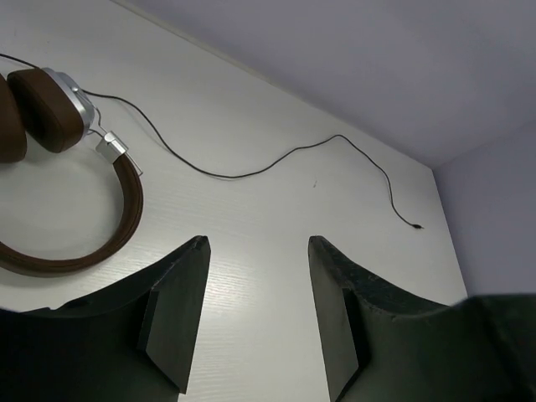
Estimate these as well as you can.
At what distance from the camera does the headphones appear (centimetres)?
27.7

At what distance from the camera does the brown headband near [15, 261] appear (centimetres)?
26.3

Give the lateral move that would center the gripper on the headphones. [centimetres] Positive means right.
-18.7

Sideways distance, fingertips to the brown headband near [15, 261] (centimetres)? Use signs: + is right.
-20.1

